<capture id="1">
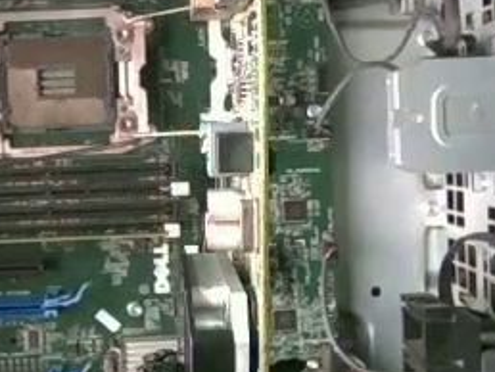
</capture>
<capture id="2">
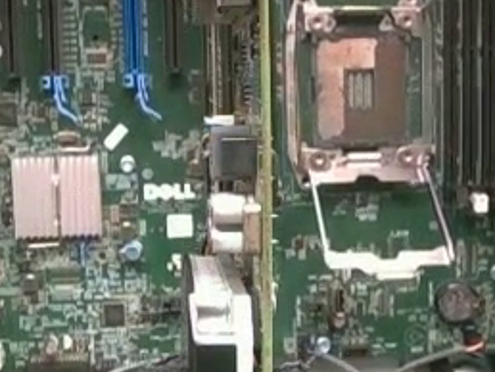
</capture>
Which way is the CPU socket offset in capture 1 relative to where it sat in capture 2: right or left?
left
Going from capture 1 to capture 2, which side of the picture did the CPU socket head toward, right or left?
right
